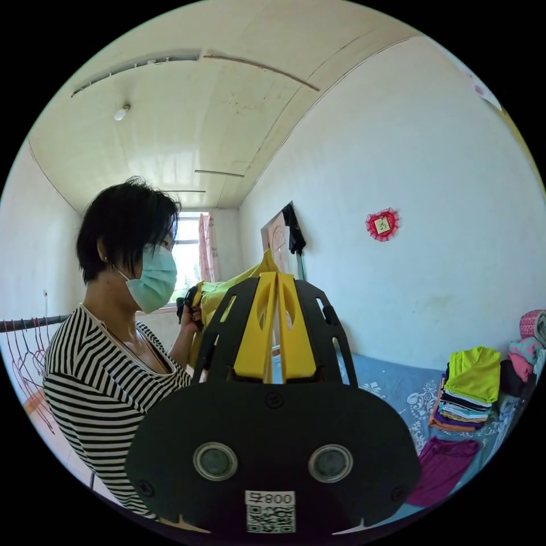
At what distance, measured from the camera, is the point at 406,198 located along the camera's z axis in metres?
1.451

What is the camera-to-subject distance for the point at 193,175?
401.9 cm

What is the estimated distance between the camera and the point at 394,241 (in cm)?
170.9

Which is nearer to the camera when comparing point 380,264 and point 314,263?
point 380,264

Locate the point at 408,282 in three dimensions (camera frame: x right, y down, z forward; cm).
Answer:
(168.2, 6.2, 160.3)

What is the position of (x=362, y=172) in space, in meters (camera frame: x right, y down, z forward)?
(1.322, -1.589, 1.905)

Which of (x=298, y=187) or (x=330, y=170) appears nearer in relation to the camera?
(x=330, y=170)

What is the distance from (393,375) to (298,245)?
2.866m

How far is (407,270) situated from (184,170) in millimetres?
5923

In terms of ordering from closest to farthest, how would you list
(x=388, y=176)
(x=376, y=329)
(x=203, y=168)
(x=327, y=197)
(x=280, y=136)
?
(x=388, y=176) < (x=376, y=329) < (x=327, y=197) < (x=280, y=136) < (x=203, y=168)

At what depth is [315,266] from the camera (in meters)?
3.102

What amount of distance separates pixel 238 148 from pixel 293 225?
279.6 cm

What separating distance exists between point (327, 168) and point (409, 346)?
3.183 metres

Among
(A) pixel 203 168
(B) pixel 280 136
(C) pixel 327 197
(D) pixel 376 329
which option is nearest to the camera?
(D) pixel 376 329

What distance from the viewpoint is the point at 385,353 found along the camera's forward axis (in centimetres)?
188.0

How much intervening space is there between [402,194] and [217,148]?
441.1 centimetres

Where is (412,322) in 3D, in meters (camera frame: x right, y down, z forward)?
(1.765, 0.579, 1.543)

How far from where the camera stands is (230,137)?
3.035 m

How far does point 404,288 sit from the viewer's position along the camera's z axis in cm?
164.7

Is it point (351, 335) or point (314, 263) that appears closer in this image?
point (351, 335)

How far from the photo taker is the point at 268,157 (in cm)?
401.2

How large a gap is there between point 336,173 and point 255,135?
99.56 inches

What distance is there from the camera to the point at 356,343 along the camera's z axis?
2.363 metres
